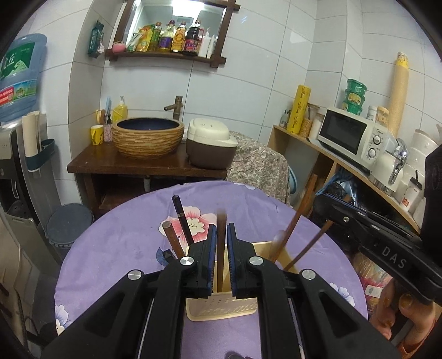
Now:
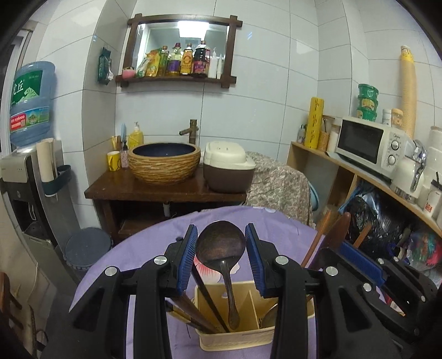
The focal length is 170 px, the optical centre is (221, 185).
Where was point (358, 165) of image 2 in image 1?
[338, 153]
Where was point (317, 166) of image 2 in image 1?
[297, 150]
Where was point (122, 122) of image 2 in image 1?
[108, 95]
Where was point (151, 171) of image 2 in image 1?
[134, 145]
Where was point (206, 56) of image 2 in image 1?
[199, 35]
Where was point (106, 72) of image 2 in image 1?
[97, 45]
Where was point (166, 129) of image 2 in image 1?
[152, 104]
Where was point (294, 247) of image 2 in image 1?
[274, 223]
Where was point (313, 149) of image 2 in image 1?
[295, 134]
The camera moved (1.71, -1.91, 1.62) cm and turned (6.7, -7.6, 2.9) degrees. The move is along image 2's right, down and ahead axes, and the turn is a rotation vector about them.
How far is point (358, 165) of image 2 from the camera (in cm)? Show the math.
Match in image 1: (338, 153)
Lens distortion: too large to triangulate
Depth by eye ≈ 71.2 cm
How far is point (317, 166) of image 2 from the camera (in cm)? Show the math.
Match in image 1: (297, 150)
Lens distortion: too large to triangulate
Depth by eye ≈ 115.7 cm
